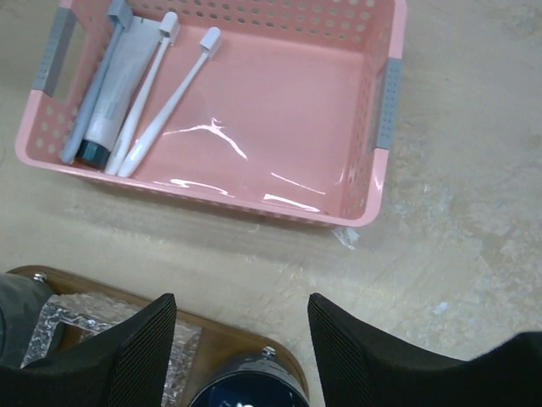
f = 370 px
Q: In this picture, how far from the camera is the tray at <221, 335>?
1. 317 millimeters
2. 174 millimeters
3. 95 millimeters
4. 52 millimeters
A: 1
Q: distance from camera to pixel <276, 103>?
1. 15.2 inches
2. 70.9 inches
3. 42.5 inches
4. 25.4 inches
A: 1
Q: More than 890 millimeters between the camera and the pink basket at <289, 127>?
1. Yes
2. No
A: 2
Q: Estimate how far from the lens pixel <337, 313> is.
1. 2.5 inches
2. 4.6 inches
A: 2
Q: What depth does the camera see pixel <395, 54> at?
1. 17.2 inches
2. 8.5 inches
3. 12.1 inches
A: 3
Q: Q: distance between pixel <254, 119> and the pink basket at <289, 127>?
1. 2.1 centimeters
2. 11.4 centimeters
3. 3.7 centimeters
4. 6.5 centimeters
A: 3
